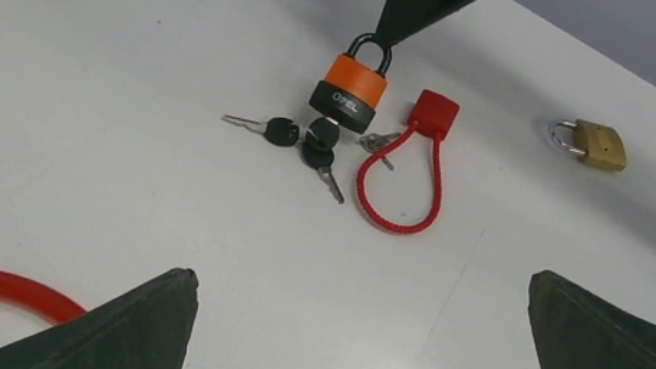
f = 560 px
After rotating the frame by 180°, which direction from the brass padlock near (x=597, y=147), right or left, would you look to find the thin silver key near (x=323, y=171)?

Right

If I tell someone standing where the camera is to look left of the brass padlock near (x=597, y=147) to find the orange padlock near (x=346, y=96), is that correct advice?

Yes

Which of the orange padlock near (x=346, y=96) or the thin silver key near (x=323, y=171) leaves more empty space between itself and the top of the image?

The thin silver key

